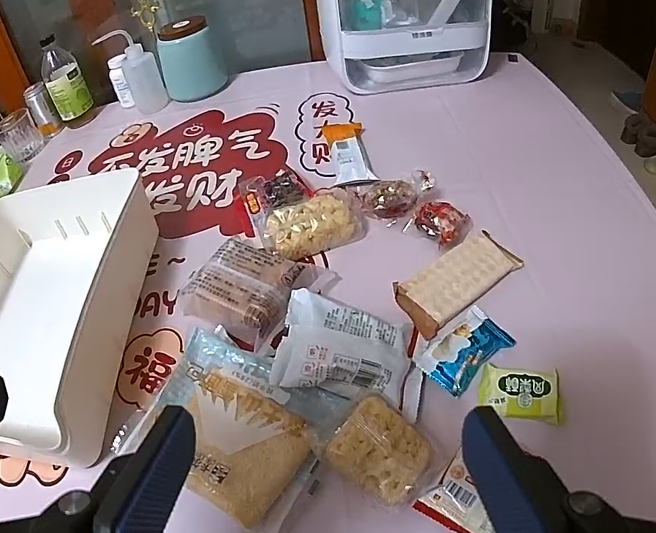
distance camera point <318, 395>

34.2cm

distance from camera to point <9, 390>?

38.6cm

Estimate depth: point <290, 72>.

76.6cm

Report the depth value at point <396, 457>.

29.3cm

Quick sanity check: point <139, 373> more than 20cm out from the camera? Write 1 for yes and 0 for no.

1

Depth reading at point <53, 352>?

41.5cm

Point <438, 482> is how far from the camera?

30.2cm

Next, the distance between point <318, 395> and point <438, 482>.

11.7cm

